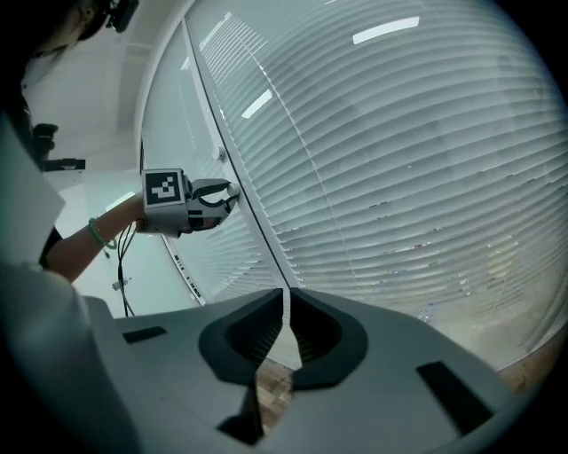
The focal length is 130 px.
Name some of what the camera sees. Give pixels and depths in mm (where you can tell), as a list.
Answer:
- blinds (399,160): 145 mm
- green band (94,232)

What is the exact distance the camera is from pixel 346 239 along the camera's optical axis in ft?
0.752

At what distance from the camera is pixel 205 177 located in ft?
1.317

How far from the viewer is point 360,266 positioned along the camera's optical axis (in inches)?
9.02

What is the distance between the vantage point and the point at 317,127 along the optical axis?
0.189 m

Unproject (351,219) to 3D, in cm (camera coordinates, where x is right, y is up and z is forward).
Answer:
(11.4, 0.8, 21.3)

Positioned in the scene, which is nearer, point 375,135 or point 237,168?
point 375,135

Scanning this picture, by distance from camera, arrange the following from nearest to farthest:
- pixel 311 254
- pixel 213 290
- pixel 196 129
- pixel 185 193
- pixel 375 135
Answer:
pixel 375 135 < pixel 185 193 < pixel 311 254 < pixel 196 129 < pixel 213 290

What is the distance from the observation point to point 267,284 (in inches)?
15.71

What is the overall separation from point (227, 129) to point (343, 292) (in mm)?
479

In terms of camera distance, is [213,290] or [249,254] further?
[213,290]

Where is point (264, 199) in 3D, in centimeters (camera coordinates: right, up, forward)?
(-4.7, 5.5, 29.7)

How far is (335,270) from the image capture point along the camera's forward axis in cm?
26.2

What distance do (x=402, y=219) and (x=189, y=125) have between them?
2.229 feet

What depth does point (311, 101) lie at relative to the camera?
0.576 feet

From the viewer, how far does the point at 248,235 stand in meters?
0.367

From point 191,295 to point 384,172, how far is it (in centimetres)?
257.4

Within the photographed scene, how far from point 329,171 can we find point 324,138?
0.180 ft
